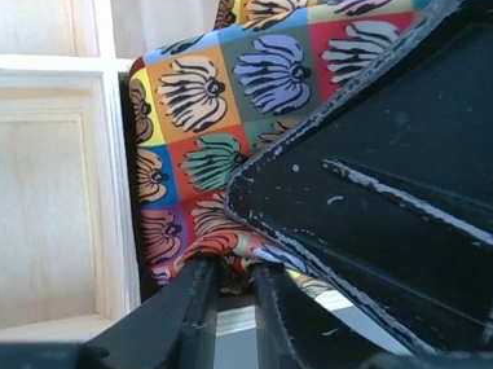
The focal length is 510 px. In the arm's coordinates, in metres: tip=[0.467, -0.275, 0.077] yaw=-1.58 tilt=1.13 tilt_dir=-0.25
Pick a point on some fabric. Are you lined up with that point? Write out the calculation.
Fabric: at (216, 96)
Where the gripper would land if lowered vertically: (233, 260)
Error right in the image ≈ -0.016 m
Error up in the image ≈ 0.040 m
Image right, in the arm's axes = (cos(yaw), sin(yaw)) = (cos(-1.58), sin(-1.58)) = (-0.009, -1.000)
Image up, in the arm's axes = (-sin(yaw), cos(yaw)) = (1.000, -0.009)
Move = error right × image right + error up × image up = -0.016 × (-0.009, -1.000) + 0.040 × (1.000, -0.009) = (0.040, 0.016) m
New position = tip + move = (0.467, -0.275) + (0.040, 0.016) = (0.507, -0.259) m
Distance to move = √(0.040² + 0.016²) = 0.043 m
Lined up (within 0.02 m)? 0.043 ≥ 0.02, so no
